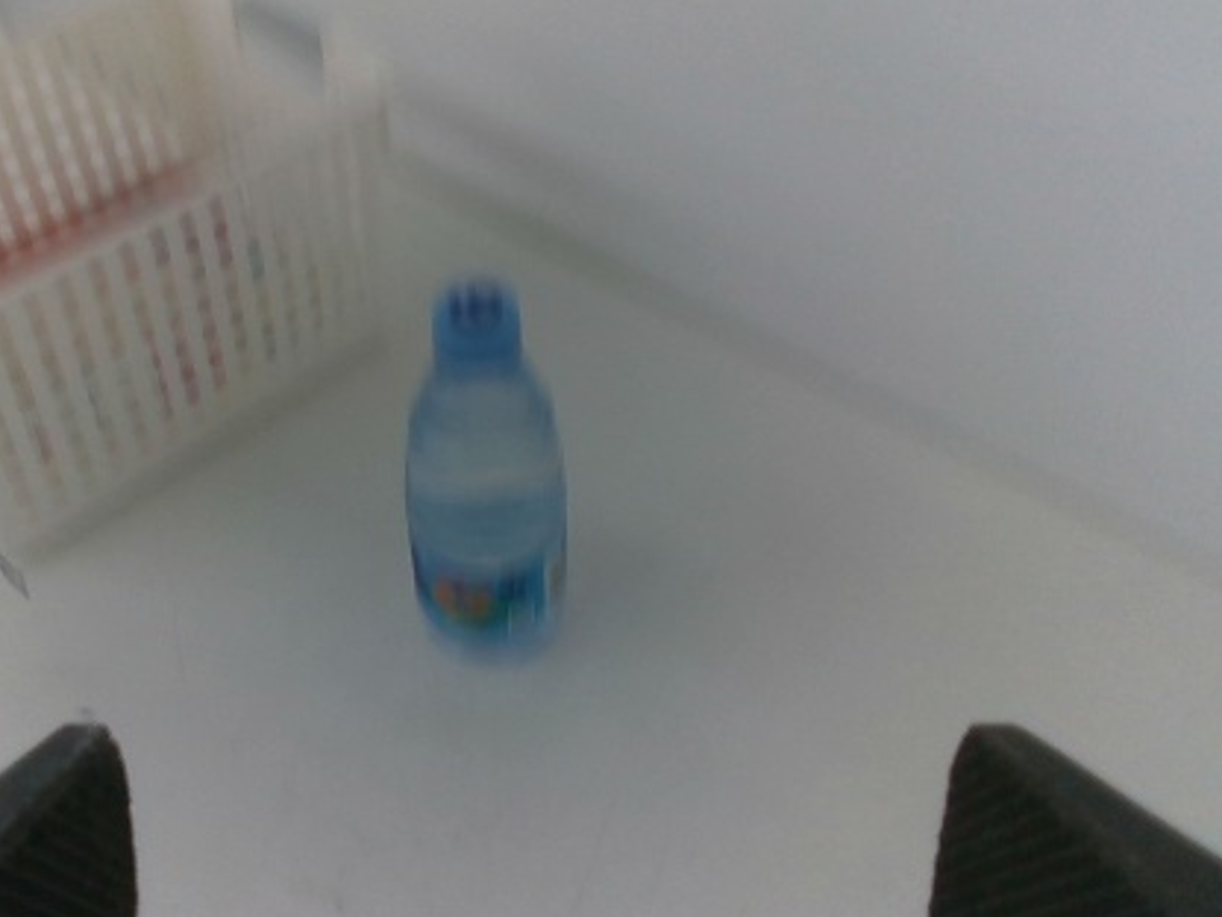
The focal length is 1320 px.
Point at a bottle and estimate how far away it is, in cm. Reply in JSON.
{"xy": [486, 477], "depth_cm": 49.1}
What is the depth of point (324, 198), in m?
0.628
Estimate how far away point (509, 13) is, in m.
0.685
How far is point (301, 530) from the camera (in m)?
0.615
